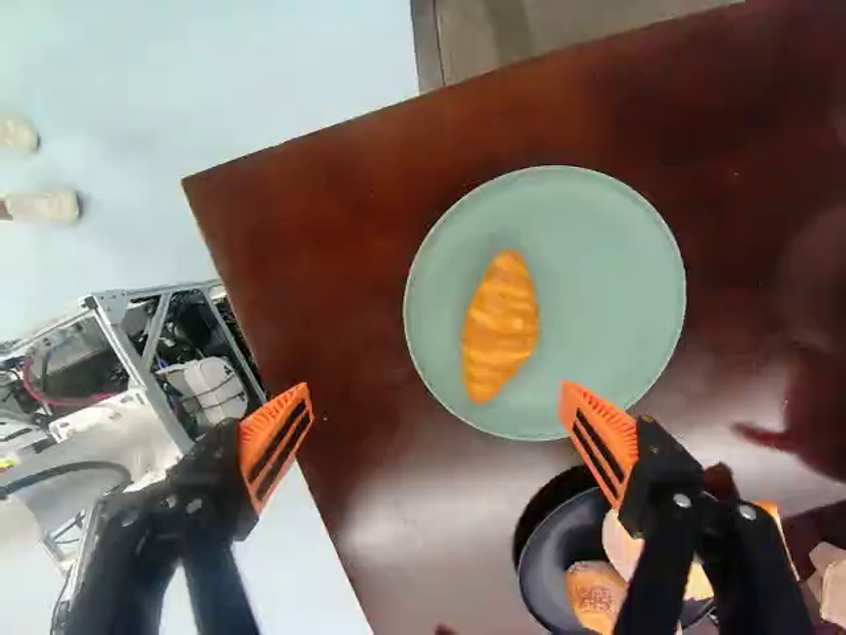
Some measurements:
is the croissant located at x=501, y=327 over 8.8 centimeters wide Nope
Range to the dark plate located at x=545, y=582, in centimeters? The camera sees the dark plate located at x=545, y=582 at a depth of 38.2 centimeters.
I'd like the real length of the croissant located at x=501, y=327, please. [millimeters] Taking its longest dimension, the croissant located at x=501, y=327 measures about 126 millimeters.
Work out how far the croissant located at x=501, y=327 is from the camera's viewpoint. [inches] In this image, the depth of the croissant located at x=501, y=327 is roughly 10.6 inches.
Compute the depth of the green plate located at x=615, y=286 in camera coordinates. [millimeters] In this image, the depth of the green plate located at x=615, y=286 is roughly 293 millimeters.
